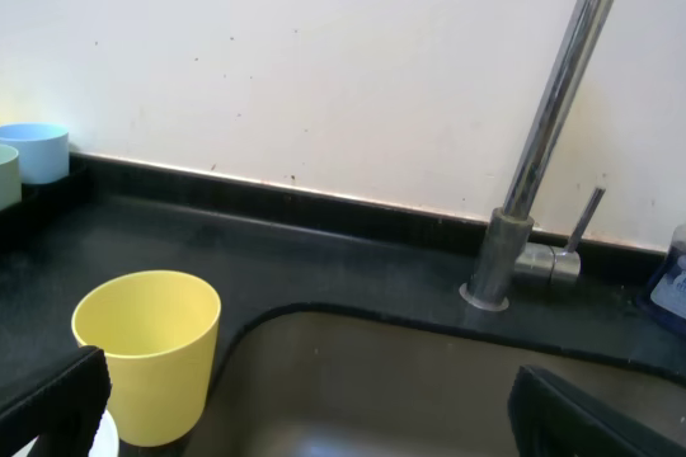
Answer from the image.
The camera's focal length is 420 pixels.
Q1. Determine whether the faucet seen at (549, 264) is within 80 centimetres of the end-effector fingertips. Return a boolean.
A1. True

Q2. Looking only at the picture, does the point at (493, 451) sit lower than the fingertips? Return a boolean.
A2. True

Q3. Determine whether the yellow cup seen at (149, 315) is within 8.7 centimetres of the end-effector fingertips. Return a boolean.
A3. False

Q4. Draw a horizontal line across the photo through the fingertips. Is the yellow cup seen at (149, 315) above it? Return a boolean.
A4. True

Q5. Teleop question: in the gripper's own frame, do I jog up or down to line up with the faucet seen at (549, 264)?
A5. Down

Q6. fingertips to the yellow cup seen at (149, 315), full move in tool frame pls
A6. Left by 10.5 centimetres, down by 9.6 centimetres, forward by 13.7 centimetres

